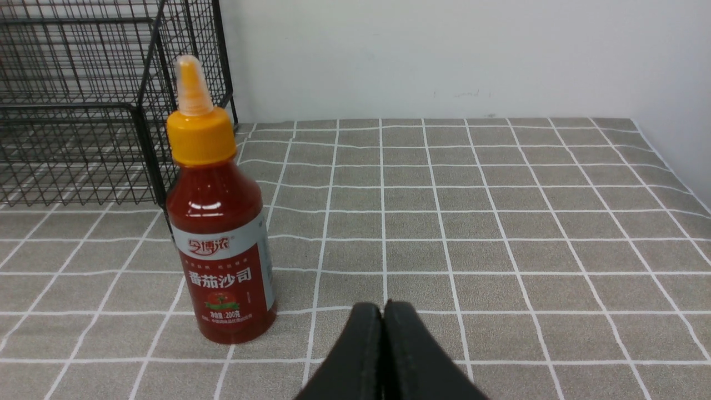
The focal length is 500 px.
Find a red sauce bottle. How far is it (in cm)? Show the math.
Pixel: (218, 221)
Edges: (166, 207), (260, 190)
Size in the image = √((260 − 166)² + (207 − 190)²) = 96 px
True size ≈ 5.1 cm
Distance from the camera = focal length × true size ÷ size in the image = 500 × 5.1 ÷ 96 = 26.6 cm
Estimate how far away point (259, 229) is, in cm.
29.6
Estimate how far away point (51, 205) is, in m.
0.451
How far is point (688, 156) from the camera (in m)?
0.624
